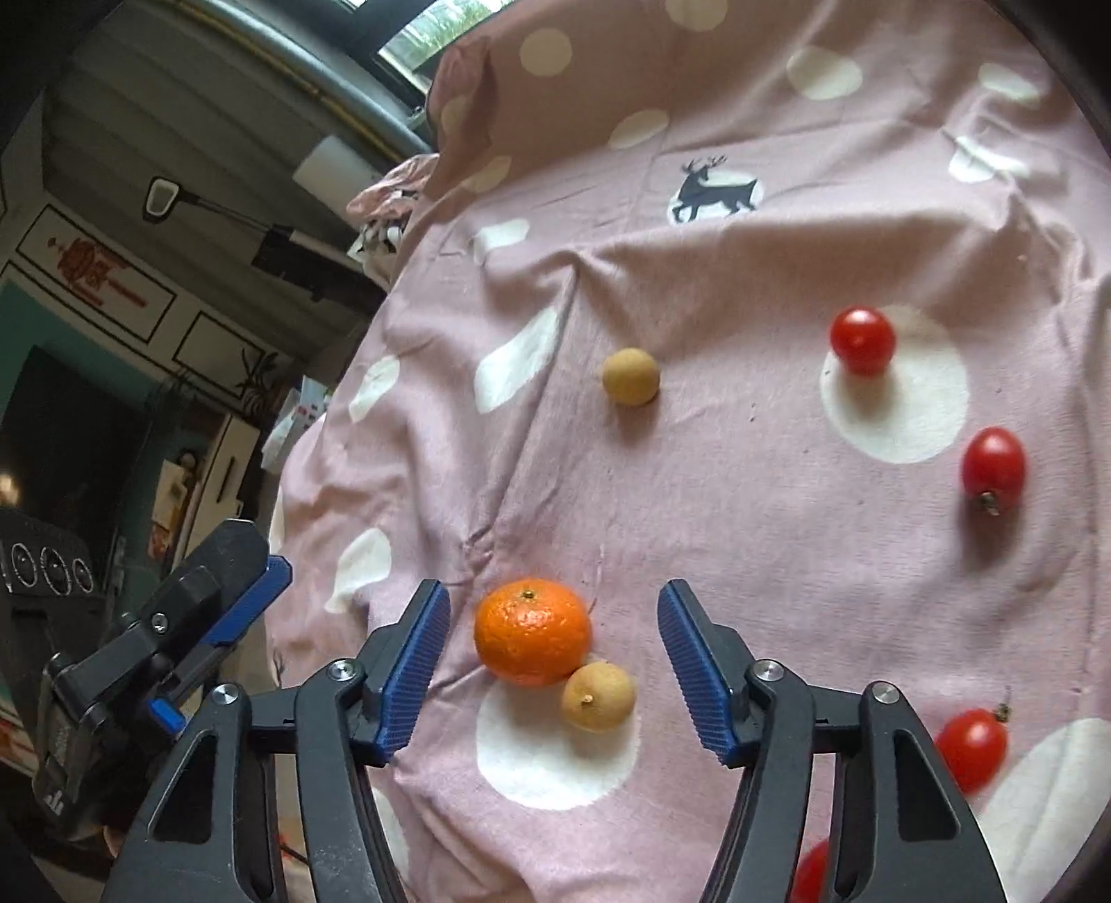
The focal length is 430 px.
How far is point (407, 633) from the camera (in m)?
0.092
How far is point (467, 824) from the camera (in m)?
0.114
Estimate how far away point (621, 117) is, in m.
0.331
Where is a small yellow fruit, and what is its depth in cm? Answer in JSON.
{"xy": [599, 694], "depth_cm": 12.9}
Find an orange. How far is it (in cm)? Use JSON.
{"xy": [530, 625], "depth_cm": 14.1}
